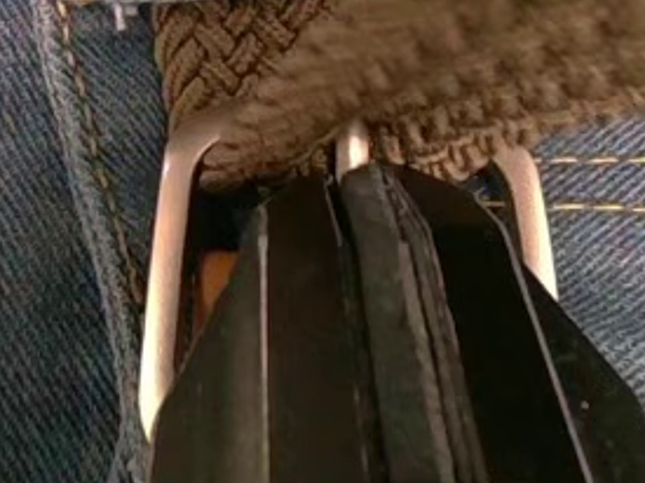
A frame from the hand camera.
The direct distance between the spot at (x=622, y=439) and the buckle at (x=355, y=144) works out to 0.039 meters.
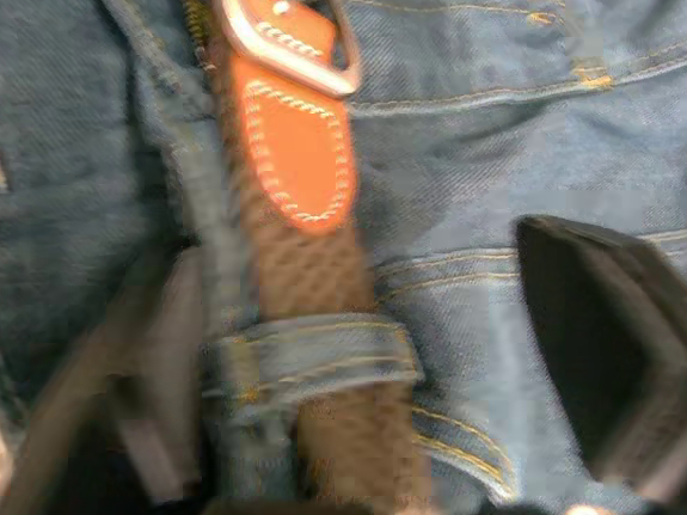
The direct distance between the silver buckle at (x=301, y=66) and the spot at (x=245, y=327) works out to 0.056 meters.
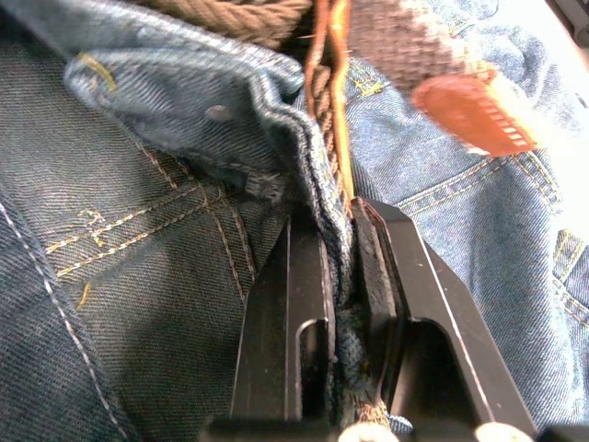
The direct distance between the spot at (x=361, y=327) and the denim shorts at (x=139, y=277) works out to 0.056 meters.
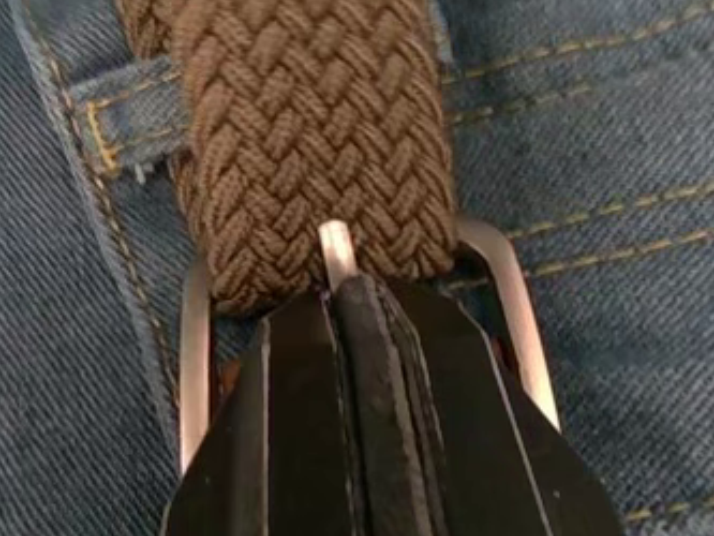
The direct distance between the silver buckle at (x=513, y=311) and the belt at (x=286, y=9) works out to 0.037 meters.
